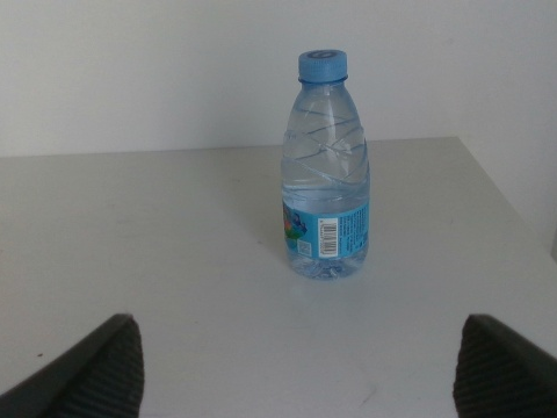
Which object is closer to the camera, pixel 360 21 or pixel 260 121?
pixel 360 21

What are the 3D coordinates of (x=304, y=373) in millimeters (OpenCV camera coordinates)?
(16, 101, 324)

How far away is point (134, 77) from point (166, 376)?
1.275 ft

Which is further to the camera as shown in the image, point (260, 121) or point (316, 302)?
point (260, 121)

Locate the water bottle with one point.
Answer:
(326, 174)

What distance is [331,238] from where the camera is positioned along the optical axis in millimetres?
377

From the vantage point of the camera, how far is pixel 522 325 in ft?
1.14

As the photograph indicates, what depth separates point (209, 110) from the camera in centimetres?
62.8

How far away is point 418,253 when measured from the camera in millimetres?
429

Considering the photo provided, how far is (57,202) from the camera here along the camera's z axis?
545mm

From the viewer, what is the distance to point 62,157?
651mm

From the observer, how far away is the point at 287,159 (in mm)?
375

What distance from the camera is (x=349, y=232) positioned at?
14.87 inches

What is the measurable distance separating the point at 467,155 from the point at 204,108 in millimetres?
308

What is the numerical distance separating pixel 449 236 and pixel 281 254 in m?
0.14

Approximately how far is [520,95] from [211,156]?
364 mm

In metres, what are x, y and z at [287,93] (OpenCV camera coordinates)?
(0.010, -0.135, 0.615)

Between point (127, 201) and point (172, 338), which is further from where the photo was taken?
point (127, 201)
